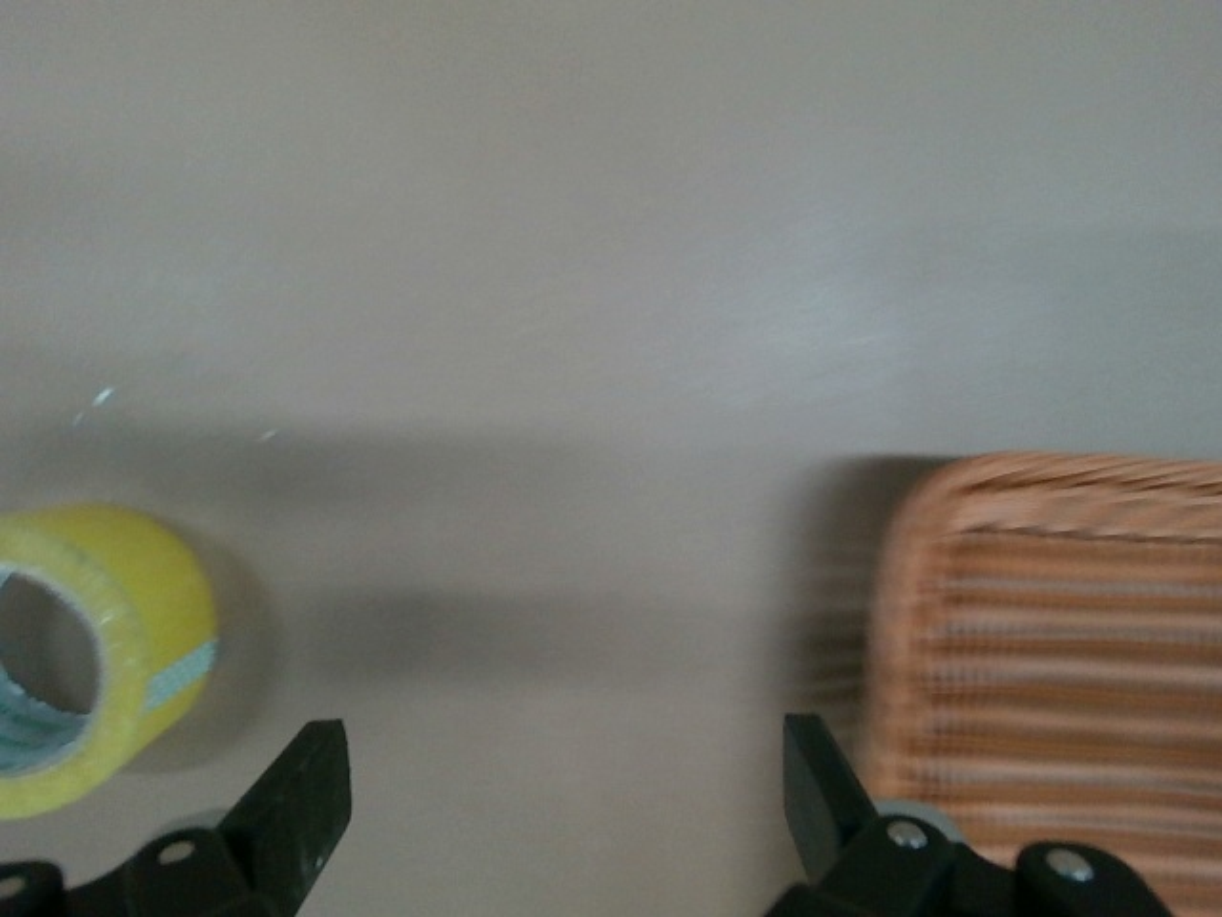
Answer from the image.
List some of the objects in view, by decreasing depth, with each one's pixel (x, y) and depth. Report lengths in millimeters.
brown wicker basket: [1047, 629]; 304 mm
yellow tape roll: [144, 600]; 264 mm

